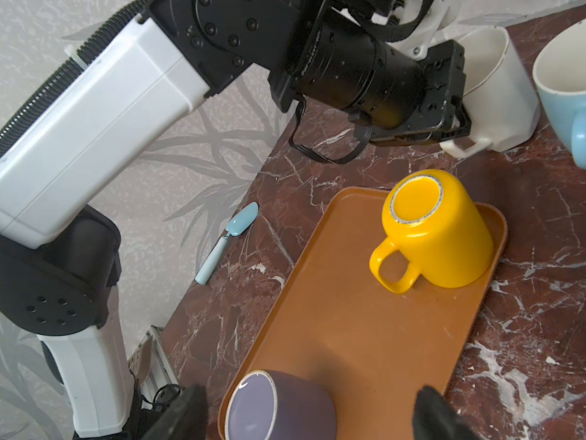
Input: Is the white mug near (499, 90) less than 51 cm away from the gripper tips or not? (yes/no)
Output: Yes
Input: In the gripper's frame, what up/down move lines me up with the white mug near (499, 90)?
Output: 4.9 cm up
